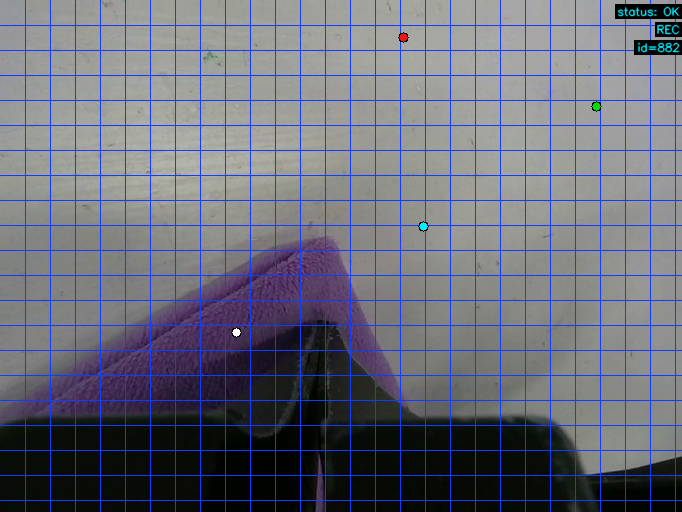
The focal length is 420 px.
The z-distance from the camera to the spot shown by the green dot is 10.6 inches.
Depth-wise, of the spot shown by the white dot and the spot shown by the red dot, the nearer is the spot shown by the white dot.
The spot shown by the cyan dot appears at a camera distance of 7.9 inches.
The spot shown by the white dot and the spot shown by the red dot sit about 5.8 inches from each other.
